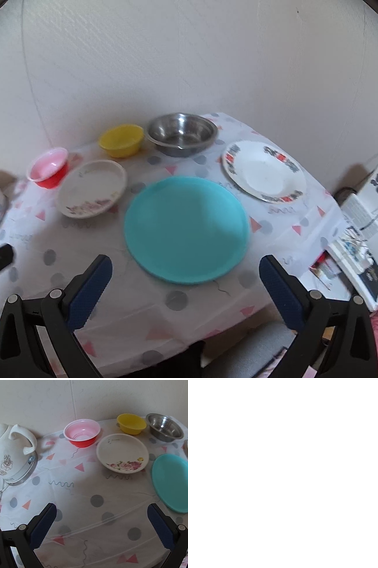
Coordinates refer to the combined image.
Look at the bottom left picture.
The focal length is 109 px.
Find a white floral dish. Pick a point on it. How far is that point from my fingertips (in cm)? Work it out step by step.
Where the fingertips would meet: pixel (100, 499), depth ~ 13.1 cm
White floral dish: pixel (122, 453), depth ~ 37.7 cm
Forward = object depth - fingertip depth = 37.7 - 13.1 = 24.6 cm
Right of the fingertips ~ 7.7 cm
Down from the fingertips ~ -9.9 cm
Distance = sqrt(forward**2 + right**2 + down**2) = sqrt(24.6**2 + 7.7**2 + (-9.9)**2) = 27.6 cm
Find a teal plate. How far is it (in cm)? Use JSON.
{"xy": [175, 483], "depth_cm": 30.6}
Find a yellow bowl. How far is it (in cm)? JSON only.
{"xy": [131, 423], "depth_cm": 46.1}
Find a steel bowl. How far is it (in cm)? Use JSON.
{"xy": [164, 429], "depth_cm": 46.4}
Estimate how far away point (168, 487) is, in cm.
29.8
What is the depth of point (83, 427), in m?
0.408
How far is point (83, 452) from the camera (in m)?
0.380
